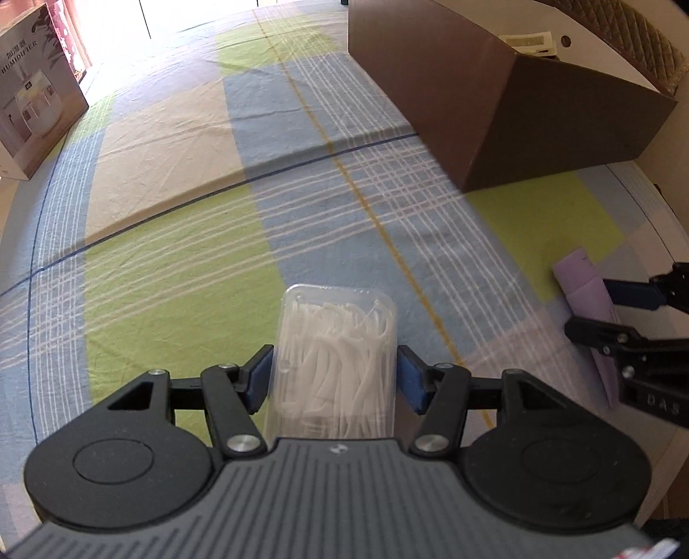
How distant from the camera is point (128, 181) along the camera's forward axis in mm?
228

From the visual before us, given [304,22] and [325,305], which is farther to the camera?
[304,22]

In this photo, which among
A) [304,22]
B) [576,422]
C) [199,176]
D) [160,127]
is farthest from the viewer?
[304,22]

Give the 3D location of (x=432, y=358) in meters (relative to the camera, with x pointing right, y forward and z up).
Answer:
(0.052, 0.169, -0.047)

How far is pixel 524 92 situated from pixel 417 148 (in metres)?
0.114

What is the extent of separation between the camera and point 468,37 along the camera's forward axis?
0.142 metres

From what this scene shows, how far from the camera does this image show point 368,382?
0.131 m

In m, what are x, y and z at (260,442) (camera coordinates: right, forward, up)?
(-0.017, 0.062, -0.037)

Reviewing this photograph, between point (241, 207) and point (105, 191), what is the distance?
0.141m

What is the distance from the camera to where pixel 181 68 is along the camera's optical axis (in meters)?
0.319

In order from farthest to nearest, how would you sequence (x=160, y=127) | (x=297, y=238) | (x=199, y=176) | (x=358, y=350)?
(x=160, y=127) → (x=199, y=176) → (x=297, y=238) → (x=358, y=350)

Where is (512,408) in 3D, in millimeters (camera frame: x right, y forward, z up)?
(46, 71, -36)

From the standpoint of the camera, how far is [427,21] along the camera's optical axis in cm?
16.8

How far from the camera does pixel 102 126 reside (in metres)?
0.270

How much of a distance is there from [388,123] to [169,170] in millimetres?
193

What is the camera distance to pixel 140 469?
0.148 feet

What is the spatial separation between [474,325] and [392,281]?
5.7 centimetres

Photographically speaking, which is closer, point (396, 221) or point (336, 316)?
point (336, 316)

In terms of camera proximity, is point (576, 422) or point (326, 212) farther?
point (326, 212)

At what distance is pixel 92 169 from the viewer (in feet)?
0.783

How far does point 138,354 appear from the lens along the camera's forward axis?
0.544 ft

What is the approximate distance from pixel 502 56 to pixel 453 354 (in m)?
0.170

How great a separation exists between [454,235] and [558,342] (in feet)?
0.337
